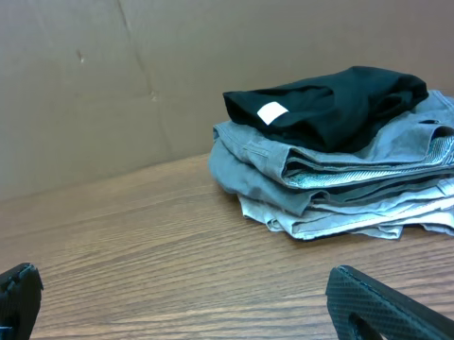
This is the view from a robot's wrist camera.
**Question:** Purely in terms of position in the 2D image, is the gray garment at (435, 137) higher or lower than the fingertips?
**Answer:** higher

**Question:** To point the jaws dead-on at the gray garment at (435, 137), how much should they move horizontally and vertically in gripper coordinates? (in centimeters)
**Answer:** 24.4 cm to the right; 2.4 cm down

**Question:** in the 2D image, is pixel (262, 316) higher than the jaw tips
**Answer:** no

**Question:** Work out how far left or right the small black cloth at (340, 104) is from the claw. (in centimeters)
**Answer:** 17.6 cm to the right

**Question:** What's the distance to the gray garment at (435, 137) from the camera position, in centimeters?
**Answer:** 29.6 cm

